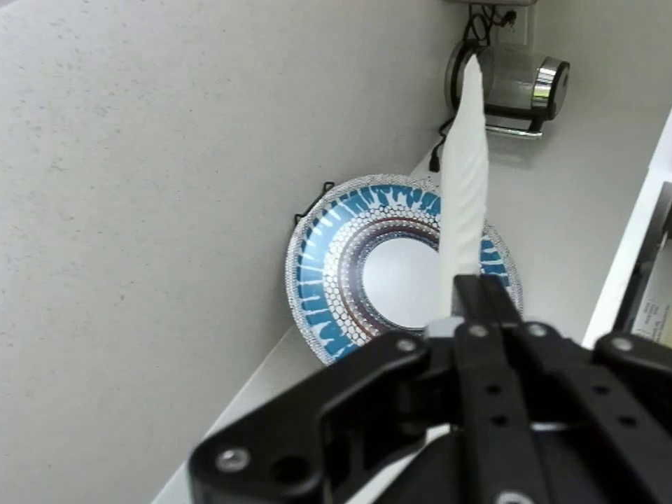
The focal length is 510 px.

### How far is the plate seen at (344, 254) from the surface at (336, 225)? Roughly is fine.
~5 centimeters

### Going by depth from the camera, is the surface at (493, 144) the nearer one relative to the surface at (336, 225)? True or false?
false

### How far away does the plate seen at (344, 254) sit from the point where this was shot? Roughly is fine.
~88 centimeters

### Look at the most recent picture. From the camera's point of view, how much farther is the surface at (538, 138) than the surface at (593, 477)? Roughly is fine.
~110 centimeters

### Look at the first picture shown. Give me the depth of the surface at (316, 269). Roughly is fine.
~85 centimeters

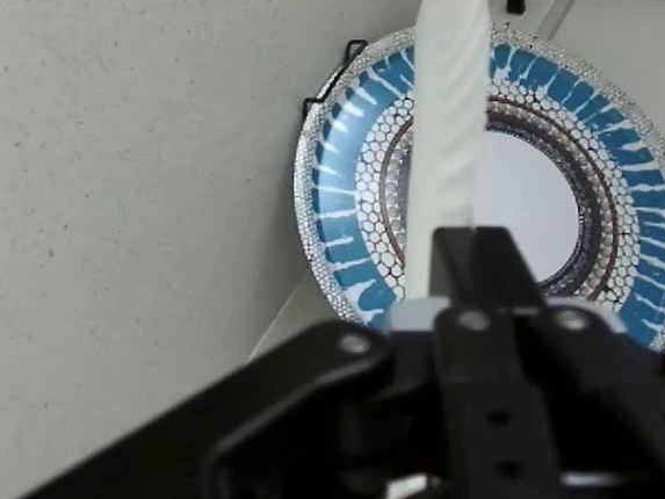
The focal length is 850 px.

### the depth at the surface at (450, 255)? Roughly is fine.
~15 centimeters

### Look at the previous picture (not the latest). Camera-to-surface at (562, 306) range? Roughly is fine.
~90 centimeters

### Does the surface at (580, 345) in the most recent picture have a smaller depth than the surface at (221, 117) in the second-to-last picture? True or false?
true

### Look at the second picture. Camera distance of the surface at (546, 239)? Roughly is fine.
~86 centimeters

